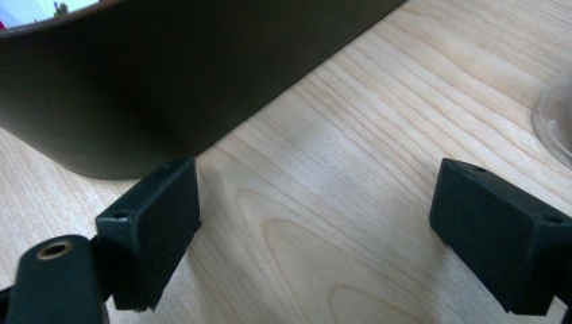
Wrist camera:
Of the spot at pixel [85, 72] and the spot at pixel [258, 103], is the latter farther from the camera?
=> Yes.
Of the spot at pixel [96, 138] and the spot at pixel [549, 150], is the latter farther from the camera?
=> Yes.
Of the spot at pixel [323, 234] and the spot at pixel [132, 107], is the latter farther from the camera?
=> No.
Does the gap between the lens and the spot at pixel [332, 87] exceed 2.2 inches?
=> Yes.
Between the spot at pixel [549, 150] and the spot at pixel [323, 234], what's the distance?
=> 3.7 inches.
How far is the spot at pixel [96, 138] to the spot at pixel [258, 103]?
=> 2.3 inches.
